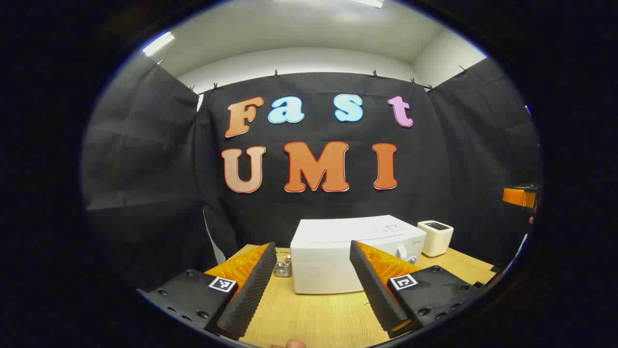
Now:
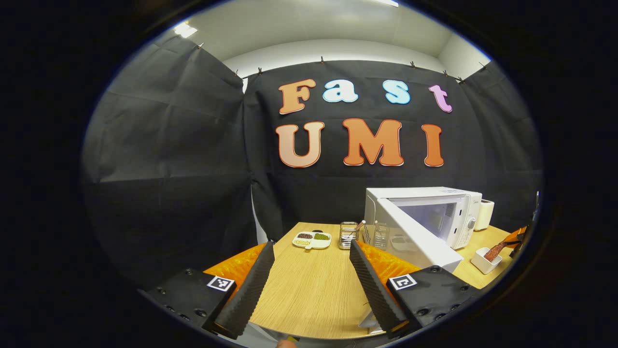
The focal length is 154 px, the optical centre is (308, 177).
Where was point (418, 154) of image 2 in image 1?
[367, 177]
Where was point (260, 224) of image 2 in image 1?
[216, 244]
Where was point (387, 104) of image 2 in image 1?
[335, 122]
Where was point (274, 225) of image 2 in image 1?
[230, 244]
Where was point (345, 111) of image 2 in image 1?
[289, 133]
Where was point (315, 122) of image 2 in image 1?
[257, 146]
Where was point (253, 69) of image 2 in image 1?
[209, 84]
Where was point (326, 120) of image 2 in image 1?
[268, 144]
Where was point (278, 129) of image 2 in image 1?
[223, 153]
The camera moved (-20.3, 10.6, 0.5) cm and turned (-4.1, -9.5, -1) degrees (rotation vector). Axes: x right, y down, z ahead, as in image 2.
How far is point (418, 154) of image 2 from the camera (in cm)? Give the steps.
In image 1: (367, 177)
Lens distortion: too large to triangulate
Estimated depth ≈ 78.2 cm
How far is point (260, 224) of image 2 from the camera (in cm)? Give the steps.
In image 1: (216, 244)
Lens distortion: too large to triangulate
Estimated depth ≈ 108.3 cm
